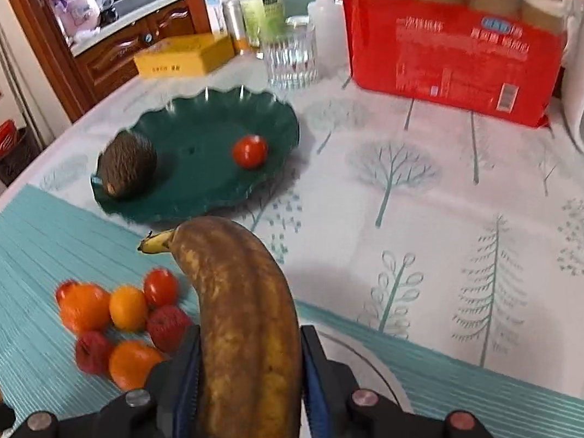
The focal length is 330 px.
After rotating the picture a whole turn, is the red fruit at pixel [92, 348] on the right or left of the tomato at pixel [249, 153]?

Left.

Horizontally speaking, is the rough dark fruit at pixel [128, 160] between the tomato at pixel [249, 153] and the left edge of the image?

Yes.

Which image direction, left or right, takes a centred tool toward the red fruit at pixel [92, 348]?

Left.

From the camera's view, which way should the rough dark fruit at pixel [128, 160] be slid if it is meant to get closer to the brown banana sideways: right or left?

Right.

Of the brown banana and the rough dark fruit at pixel [128, 160], is the rough dark fruit at pixel [128, 160] the one that isn't nearer the camera?

Yes.

Which of the tomato at pixel [249, 153] or the brown banana survives longer if the picture is cropped downward from its top?

The brown banana.

